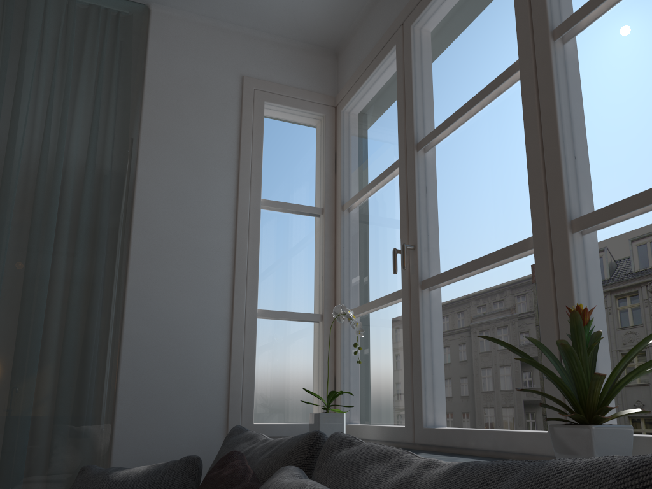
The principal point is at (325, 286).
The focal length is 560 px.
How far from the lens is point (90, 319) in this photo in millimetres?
2262

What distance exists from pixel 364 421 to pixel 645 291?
3715 centimetres

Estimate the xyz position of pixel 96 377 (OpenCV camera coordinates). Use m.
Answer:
(-0.91, 0.36, 2.23)

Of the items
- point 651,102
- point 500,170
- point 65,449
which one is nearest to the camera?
point 65,449

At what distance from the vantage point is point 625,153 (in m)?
23.4

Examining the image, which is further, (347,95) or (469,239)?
(469,239)

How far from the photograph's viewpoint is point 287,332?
30409 millimetres

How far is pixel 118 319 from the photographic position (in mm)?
2302

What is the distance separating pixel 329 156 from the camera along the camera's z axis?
2.83 meters

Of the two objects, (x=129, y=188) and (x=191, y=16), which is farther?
(x=191, y=16)

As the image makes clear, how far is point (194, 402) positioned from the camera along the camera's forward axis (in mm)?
2348

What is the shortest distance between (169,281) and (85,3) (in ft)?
4.32

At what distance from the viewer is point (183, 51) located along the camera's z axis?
2.66m

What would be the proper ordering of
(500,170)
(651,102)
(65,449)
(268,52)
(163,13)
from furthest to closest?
(500,170) → (651,102) → (268,52) → (163,13) → (65,449)

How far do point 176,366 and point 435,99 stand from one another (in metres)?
25.9

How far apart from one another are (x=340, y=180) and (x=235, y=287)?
29.6 inches

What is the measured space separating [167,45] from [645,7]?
81.6 feet

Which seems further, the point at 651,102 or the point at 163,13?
the point at 651,102

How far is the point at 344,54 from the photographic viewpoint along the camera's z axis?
2882 mm

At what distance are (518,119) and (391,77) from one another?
1090cm

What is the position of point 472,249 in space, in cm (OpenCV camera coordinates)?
(696, -176, 2682)

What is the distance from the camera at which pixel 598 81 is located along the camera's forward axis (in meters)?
23.3

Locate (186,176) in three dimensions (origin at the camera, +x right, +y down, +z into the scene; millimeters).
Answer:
(-630, -499, 2538)
